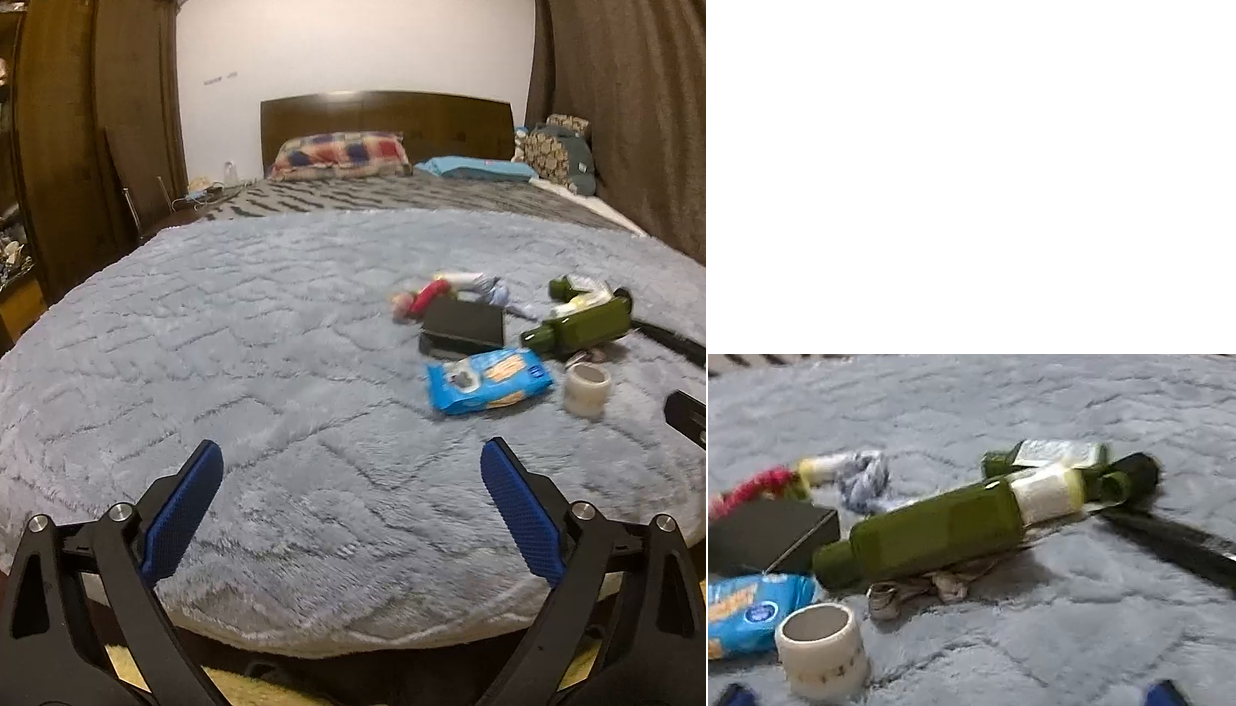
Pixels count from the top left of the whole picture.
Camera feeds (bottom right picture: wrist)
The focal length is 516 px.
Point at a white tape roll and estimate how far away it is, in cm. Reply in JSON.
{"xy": [821, 655], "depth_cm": 18.4}
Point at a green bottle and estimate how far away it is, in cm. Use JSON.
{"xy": [939, 529], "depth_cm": 22.8}
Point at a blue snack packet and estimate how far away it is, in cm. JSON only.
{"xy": [719, 616], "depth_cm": 22.3}
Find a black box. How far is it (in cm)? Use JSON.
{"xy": [761, 541], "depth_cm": 27.5}
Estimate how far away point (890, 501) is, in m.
0.333
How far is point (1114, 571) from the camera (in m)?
0.243
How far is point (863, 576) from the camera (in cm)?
23.8
